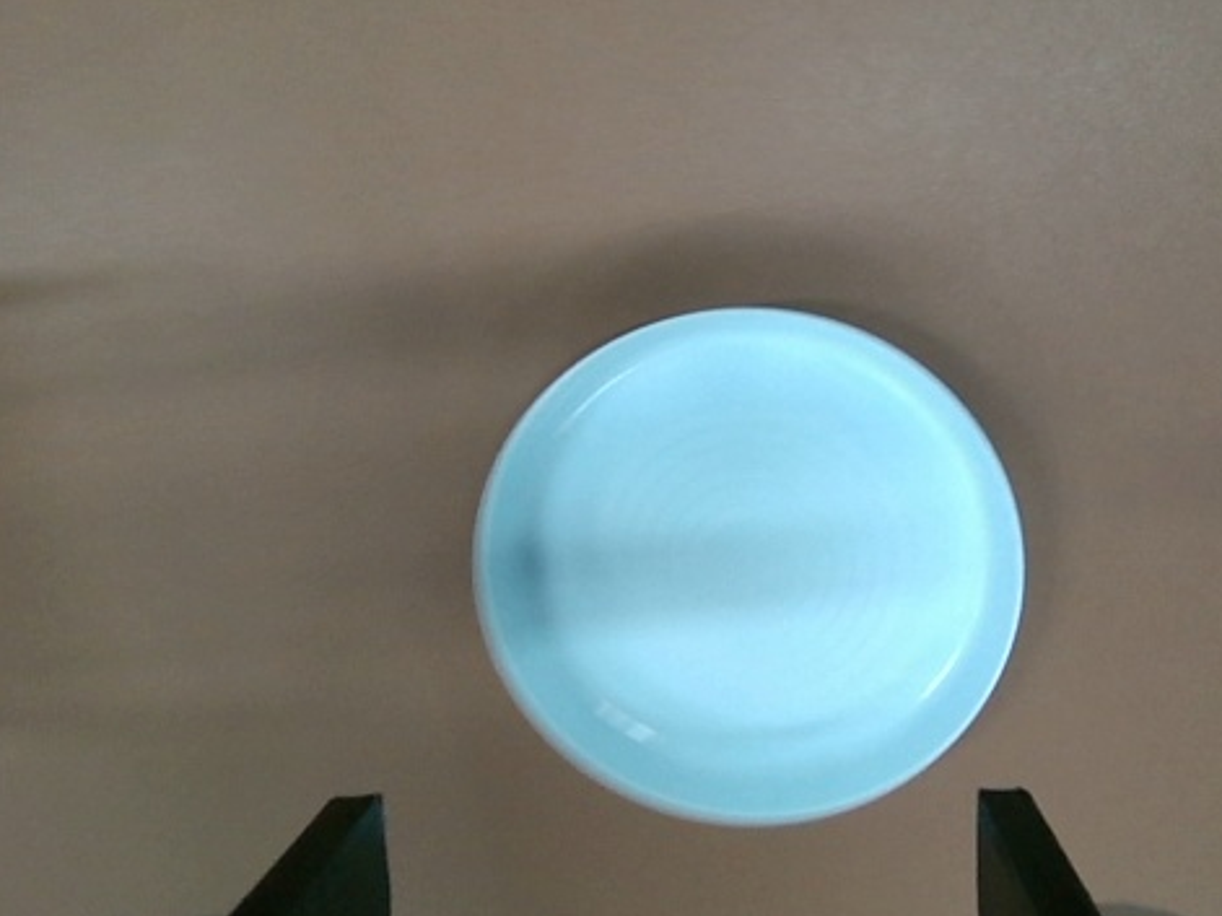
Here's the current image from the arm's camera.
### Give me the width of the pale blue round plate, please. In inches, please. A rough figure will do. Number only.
7

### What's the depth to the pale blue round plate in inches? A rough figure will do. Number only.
14

